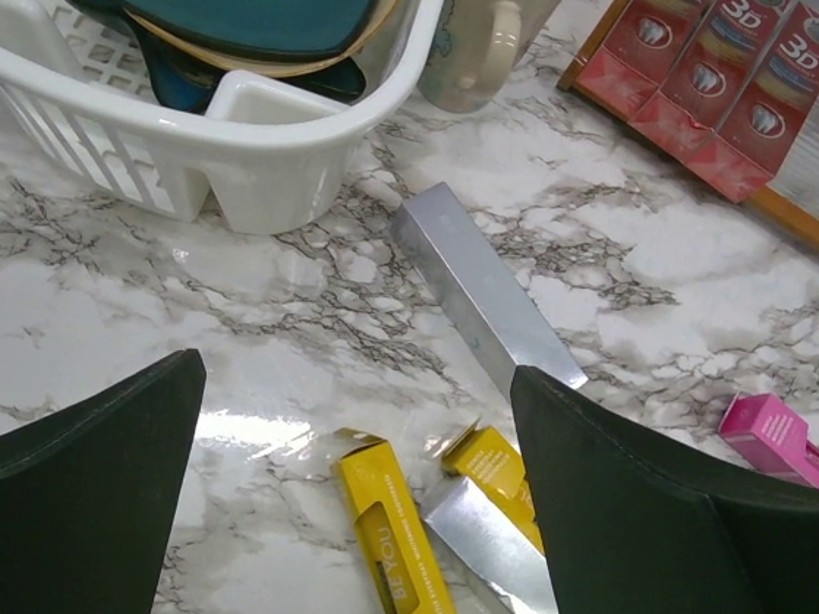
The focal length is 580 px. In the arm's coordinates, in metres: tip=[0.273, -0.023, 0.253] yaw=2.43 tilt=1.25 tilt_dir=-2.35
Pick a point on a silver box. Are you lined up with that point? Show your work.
Silver box: at (469, 280)
Spot straight below the gripper: (301, 466)
Offset right in the picture: about 0.104 m
Offset up in the picture: about 0.117 m
Picture right, in the arm's axes = (cos(yaw), sin(yaw)) = (cos(2.43), sin(2.43)) = (-0.757, 0.653)
Picture up, in the arm's axes = (-sin(yaw), cos(yaw)) = (-0.653, -0.757)
Move = offset right * picture right + offset up * picture up = 0.104 * (-0.757, 0.653) + 0.117 * (-0.653, -0.757) = (-0.155, -0.021) m
Goal = tip + move = (0.273, -0.023) + (-0.155, -0.021) = (0.118, -0.044) m
Length of the move = sqrt((-0.155)^2 + (-0.021)^2) = 0.156 m
Lined up (within 0.02 m)? 0.156 >= 0.02, so no
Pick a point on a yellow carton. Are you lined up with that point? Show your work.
Yellow carton: at (394, 544)
Spot straight below the gripper: (301, 466)
Offset right in the picture: about 0.053 m
Offset up in the picture: about -0.046 m
Picture right, in the arm's axes = (cos(yaw), sin(yaw)) = (cos(2.43), sin(2.43)) = (-0.757, 0.653)
Picture up, in the arm's axes = (-sin(yaw), cos(yaw)) = (-0.653, -0.757)
Move = offset right * picture right + offset up * picture up = 0.053 * (-0.757, 0.653) + (-0.046) * (-0.653, -0.757) = (-0.010, 0.069) m
Goal = tip + move = (0.273, -0.023) + (-0.010, 0.069) = (0.263, 0.046) m
Length of the move = sqrt((-0.010)^2 + 0.069^2) = 0.070 m
Lined up (within 0.02 m)? 0.070 >= 0.02, so no
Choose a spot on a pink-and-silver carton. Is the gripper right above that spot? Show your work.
Pink-and-silver carton: at (759, 427)
Spot straight below the gripper: (301, 466)
Offset right in the picture: about 0.315 m
Offset up in the picture: about 0.026 m
Picture right, in the arm's axes = (cos(yaw), sin(yaw)) = (cos(2.43), sin(2.43)) = (-0.757, 0.653)
Picture up, in the arm's axes = (-sin(yaw), cos(yaw)) = (-0.653, -0.757)
Move = offset right * picture right + offset up * picture up = 0.315 * (-0.757, 0.653) + 0.026 * (-0.653, -0.757) = (-0.255, 0.186) m
Goal = tip + move = (0.273, -0.023) + (-0.255, 0.186) = (0.018, 0.163) m
Length of the move = sqrt((-0.255)^2 + 0.186^2) = 0.316 m
Lined up (within 0.02 m)? 0.316 >= 0.02, so no
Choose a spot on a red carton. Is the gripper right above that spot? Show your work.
Red carton: at (626, 71)
Spot straight below the gripper: (301, 466)
Offset right in the picture: about 0.237 m
Offset up in the picture: about 0.294 m
Picture right, in the arm's axes = (cos(yaw), sin(yaw)) = (cos(2.43), sin(2.43)) = (-0.757, 0.653)
Picture up, in the arm's axes = (-sin(yaw), cos(yaw)) = (-0.653, -0.757)
Move = offset right * picture right + offset up * picture up = 0.237 * (-0.757, 0.653) + 0.294 * (-0.653, -0.757) = (-0.371, -0.068) m
Goal = tip + move = (0.273, -0.023) + (-0.371, -0.068) = (-0.098, -0.091) m
Length of the move = sqrt((-0.371)^2 + (-0.068)^2) = 0.377 m
Lined up (within 0.02 m)? 0.377 >= 0.02, so no
